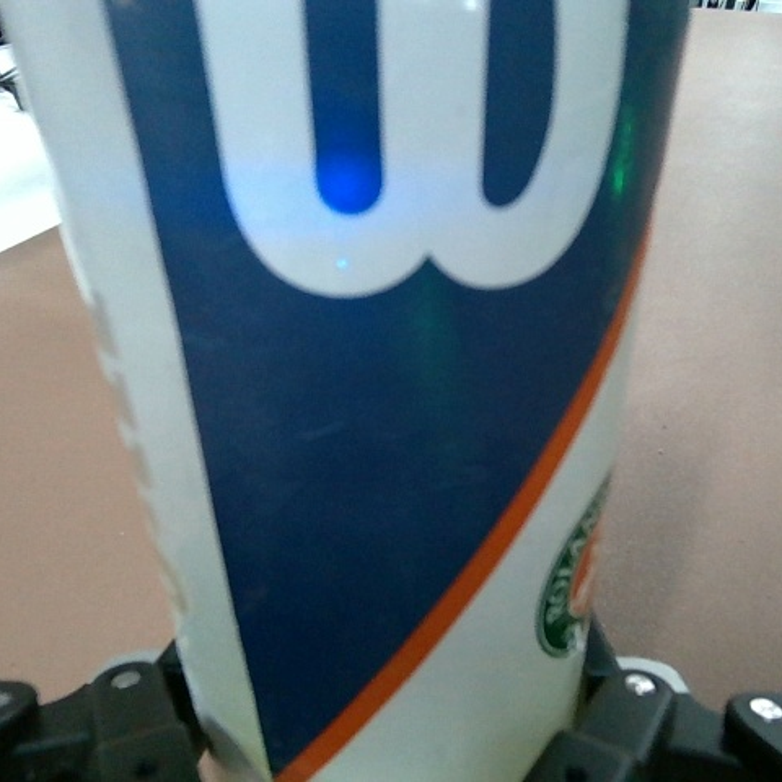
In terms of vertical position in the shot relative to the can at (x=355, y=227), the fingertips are further down.
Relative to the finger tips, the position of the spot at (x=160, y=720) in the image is lower.
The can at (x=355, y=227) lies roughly 13 centimeters from the fingertips.
